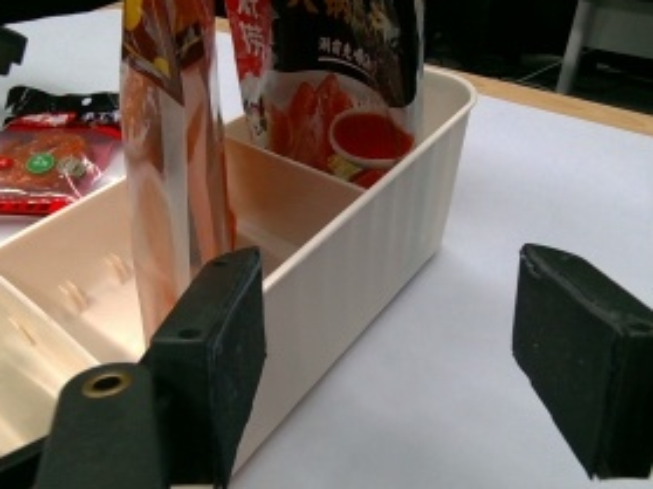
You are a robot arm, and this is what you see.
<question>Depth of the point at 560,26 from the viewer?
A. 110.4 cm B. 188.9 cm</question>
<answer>B.</answer>
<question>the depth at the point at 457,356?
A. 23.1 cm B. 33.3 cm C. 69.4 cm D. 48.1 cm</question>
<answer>A.</answer>
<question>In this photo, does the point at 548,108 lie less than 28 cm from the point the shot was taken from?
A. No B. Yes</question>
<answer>A.</answer>
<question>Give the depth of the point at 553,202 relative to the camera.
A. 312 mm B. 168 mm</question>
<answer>A.</answer>
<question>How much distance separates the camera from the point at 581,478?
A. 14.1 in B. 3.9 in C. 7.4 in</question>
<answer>C.</answer>
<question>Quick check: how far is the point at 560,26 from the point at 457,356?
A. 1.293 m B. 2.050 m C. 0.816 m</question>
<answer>B.</answer>
